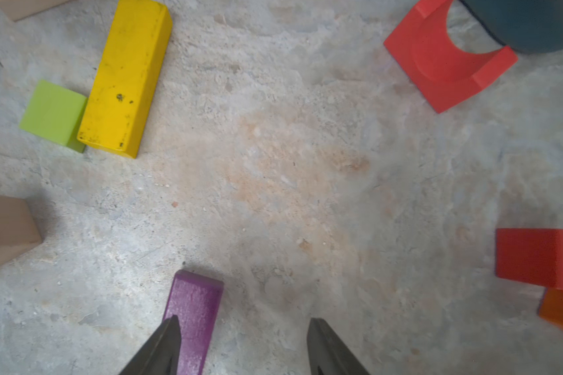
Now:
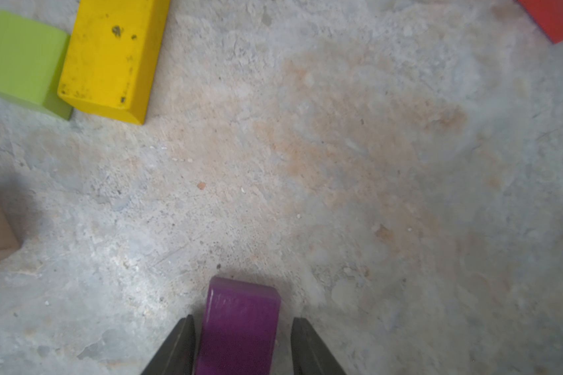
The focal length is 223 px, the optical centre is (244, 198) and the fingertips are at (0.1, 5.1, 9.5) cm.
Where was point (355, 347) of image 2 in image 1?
[279, 327]
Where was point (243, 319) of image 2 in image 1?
[198, 302]
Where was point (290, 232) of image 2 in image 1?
[237, 241]
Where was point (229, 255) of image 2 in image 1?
[192, 255]
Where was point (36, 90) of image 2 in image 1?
[62, 135]
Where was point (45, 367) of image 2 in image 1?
[54, 329]
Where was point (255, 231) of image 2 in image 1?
[211, 239]
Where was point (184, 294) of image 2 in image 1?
[158, 282]
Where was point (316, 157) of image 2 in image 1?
[259, 187]
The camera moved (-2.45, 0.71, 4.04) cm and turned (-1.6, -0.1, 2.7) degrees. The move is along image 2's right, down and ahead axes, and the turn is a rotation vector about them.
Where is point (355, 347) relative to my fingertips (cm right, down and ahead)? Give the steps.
Match in image 1: (279, 327)
Lens distortion: small
Corrected for the turn = (279, 327) rotated by (1.6, 0.1, -2.7) degrees = (285, 317)
Disparity in x = 285 - 355 = -70 px
Pixels from centre = 285 - 244 = 41 px
Depth = (focal length * move right - pixels from centre * move ahead) / disparity = (223 * (-2.45) - 41 * 4.04) / (-70) = (-546.35 - 165.64) / (-70) = -711.99 / (-70) = 10.2 cm
Right of the camera: about 5.1 cm
Down from the camera: about 6.4 cm
From the fingertips = (right, down, depth) - fingertips = (5.1, 6.4, 10.2) - (0.1, 5.1, 9.5) = (5.0, 1.3, 0.7) cm
Would the fingertips close on that exact spot? no
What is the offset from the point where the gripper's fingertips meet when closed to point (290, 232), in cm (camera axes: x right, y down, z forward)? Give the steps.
Match in image 1: (237, 241)
Lens distortion: small
Corrected for the turn = (237, 241) rotated by (1.6, 0.1, -2.7) degrees = (239, 235)
Disparity in x = 239 - 290 = -51 px
Pixels from centre = 239 - 244 = -5 px
Depth = (focal length * move right - pixels from centre * move ahead) / disparity = (223 * (-2.45) - (-5) * 4.04) / (-51) = (-546.35 - (-20.2)) / (-51) = -526.15 / (-51) = 10.3 cm
Right of the camera = (x - centre x) * depth / focal length = (290 - 244) * 10.3 / 223 = 2.1 cm
Down from the camera = (y - centre y) * depth / focal length = (232 - 198) * 10.3 / 223 = 1.6 cm
From the fingertips = (right, down, depth) - fingertips = (2.1, 1.6, 10.3) - (0.1, 5.1, 9.5) = (2.0, -3.5, 0.8) cm
Would the fingertips close on that exact spot? no
